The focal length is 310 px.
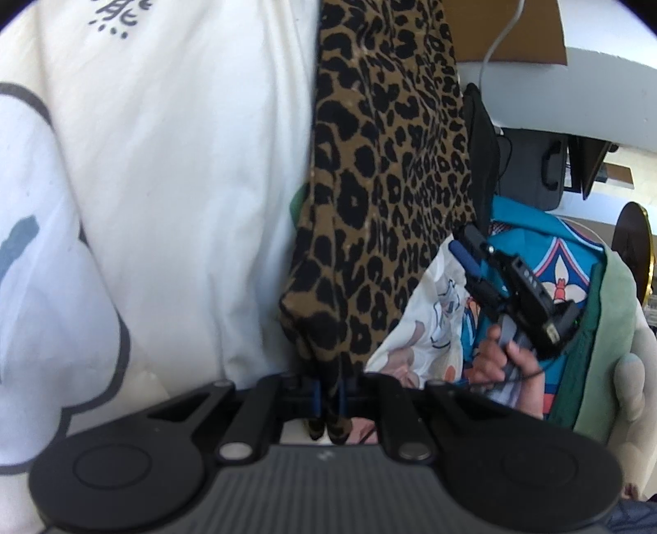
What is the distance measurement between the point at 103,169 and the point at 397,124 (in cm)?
19.1

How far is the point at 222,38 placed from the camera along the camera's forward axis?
0.086 metres

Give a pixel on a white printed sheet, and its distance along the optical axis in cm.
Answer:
(164, 185), 8.7 cm

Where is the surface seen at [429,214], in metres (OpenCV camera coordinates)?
(0.104, -0.072, 0.287)

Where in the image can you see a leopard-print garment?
(382, 172)

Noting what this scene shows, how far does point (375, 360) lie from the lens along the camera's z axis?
232 mm

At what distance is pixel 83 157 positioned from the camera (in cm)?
6.1

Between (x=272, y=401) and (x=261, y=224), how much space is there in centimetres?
7.5

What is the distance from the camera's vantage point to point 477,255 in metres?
0.326

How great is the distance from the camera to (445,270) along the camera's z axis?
38.6 centimetres

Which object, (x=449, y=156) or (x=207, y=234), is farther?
(x=449, y=156)

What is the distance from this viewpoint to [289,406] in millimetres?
92

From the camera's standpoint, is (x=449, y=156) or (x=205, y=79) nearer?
(x=205, y=79)

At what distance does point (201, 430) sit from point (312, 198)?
4.11 inches

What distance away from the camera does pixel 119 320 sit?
0.080 m

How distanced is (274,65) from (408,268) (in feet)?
0.598

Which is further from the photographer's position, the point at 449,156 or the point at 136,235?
the point at 449,156

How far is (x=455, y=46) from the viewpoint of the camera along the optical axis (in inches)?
13.57

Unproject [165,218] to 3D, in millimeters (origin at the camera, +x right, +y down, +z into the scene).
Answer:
(-55, -23, 90)
